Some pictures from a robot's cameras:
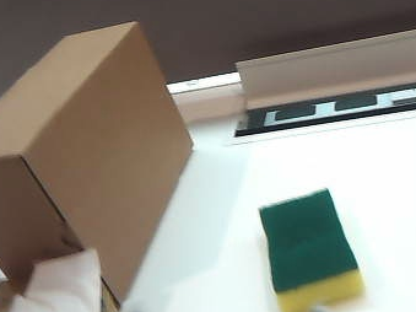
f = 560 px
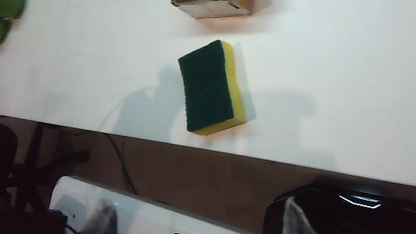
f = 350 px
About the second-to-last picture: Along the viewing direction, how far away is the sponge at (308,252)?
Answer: ~0.460 m.
